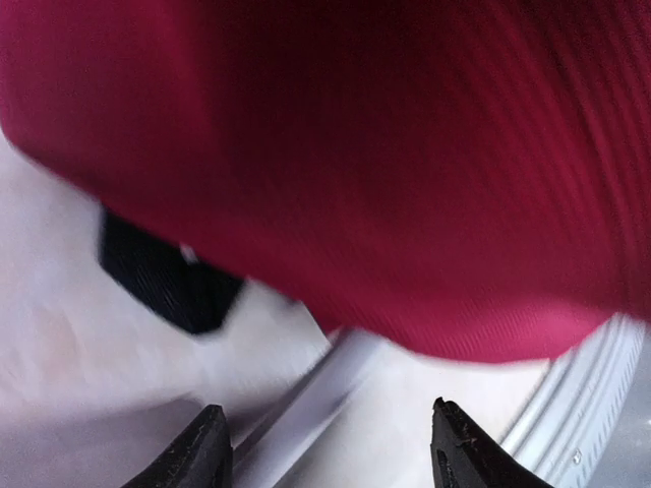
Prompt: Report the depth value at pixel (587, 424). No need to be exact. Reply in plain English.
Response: 19 cm from the camera.

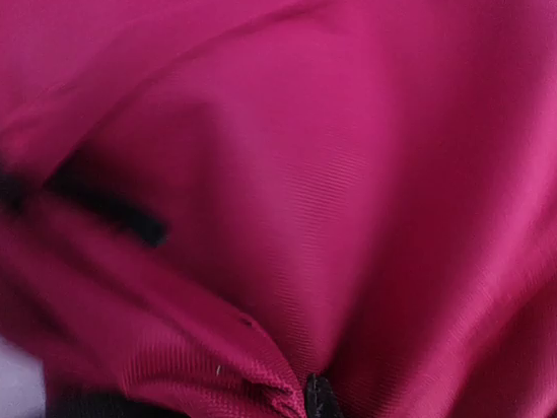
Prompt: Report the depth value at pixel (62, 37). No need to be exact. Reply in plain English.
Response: 13 cm from the camera.

